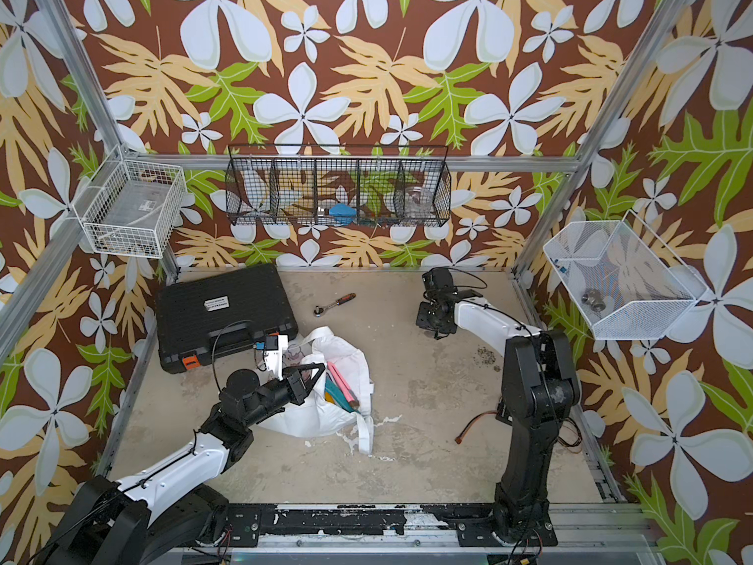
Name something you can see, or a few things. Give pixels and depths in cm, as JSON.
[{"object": "black tool case", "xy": [199, 319], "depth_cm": 99.6}, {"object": "black wire basket", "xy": [278, 193], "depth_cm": 100.7}, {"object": "blue object in basket", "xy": [344, 213], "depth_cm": 96.1}, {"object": "metal base rail", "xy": [276, 526], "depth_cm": 76.7}, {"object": "white wire basket", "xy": [132, 207], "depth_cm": 86.5}]
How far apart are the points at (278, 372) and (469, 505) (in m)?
0.513
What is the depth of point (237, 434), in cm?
64.8
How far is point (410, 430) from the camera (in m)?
0.892
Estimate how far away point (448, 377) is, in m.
0.985
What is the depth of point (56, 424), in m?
0.728
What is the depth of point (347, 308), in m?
1.136
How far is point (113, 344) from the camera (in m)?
0.922
